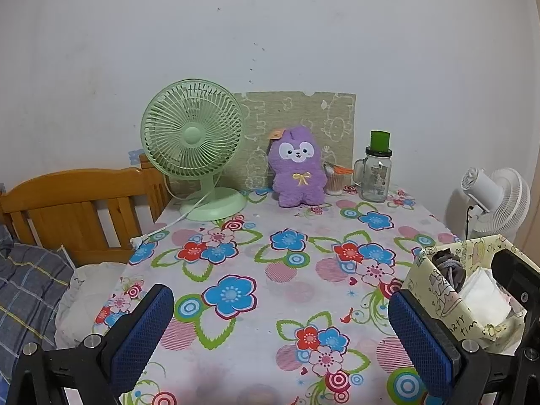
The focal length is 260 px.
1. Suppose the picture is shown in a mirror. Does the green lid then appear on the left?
yes
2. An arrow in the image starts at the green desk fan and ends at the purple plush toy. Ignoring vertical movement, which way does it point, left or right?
right
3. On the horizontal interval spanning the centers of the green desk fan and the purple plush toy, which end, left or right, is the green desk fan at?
left
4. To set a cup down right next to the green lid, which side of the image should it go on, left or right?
right
